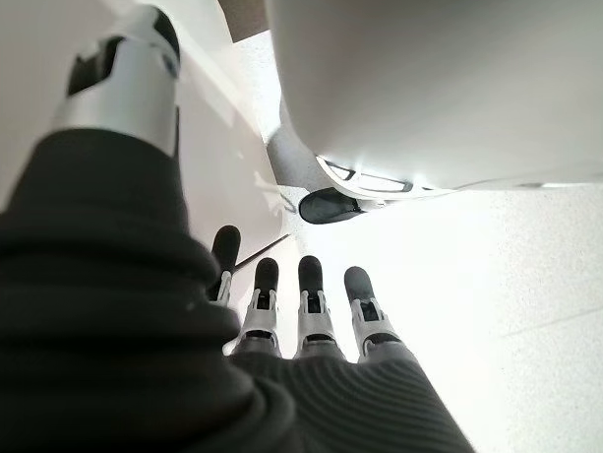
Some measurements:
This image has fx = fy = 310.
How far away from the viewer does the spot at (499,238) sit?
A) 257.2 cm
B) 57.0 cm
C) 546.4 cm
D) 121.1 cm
B
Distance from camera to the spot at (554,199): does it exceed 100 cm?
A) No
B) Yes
A
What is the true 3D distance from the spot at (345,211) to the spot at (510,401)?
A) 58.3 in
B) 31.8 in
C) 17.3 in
C
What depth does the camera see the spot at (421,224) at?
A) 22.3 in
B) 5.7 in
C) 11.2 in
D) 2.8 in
A
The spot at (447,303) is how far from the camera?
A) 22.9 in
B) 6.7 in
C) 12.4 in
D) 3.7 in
A
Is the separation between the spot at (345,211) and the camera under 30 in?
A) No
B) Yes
B
